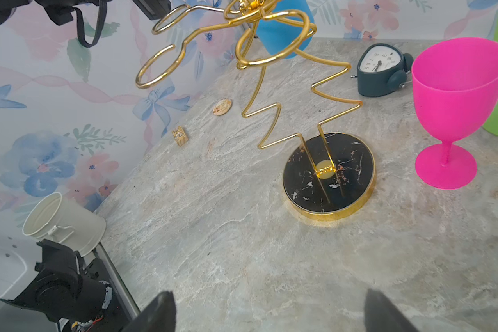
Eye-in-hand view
Ignore everything else; how wide is the small clock? 91 mm
How far does the white cup lie from the point of view of this shot? 523 mm
Compute the depth of the small clock in camera coordinates. 485 mm
Measure the straight-line distance from the white cup at (59, 220) to the small clock at (384, 65). 690 mm
